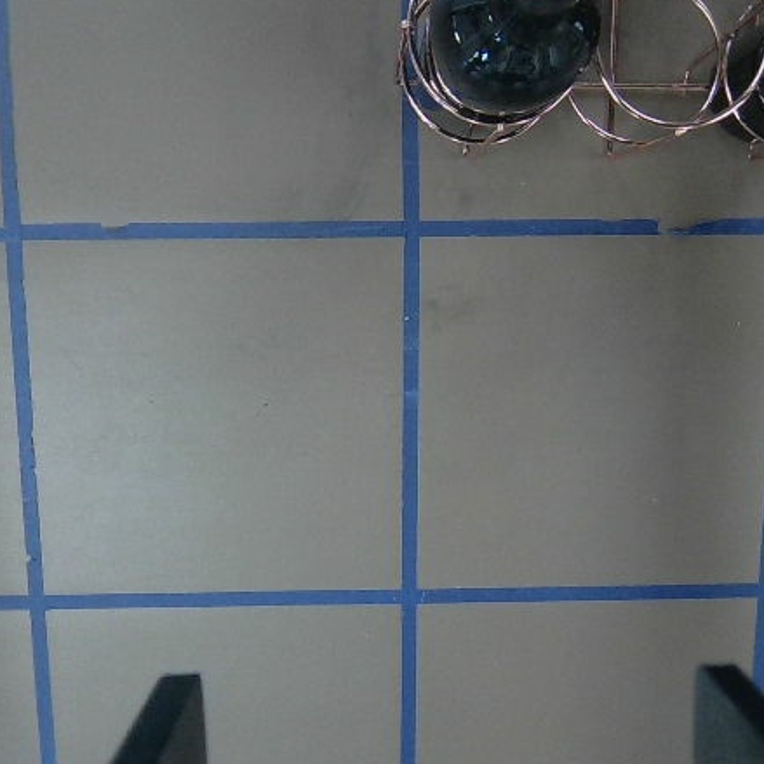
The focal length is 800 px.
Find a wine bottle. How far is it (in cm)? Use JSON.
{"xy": [512, 35], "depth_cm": 30.8}
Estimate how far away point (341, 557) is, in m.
0.530
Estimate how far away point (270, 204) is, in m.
0.494
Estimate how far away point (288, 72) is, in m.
0.481
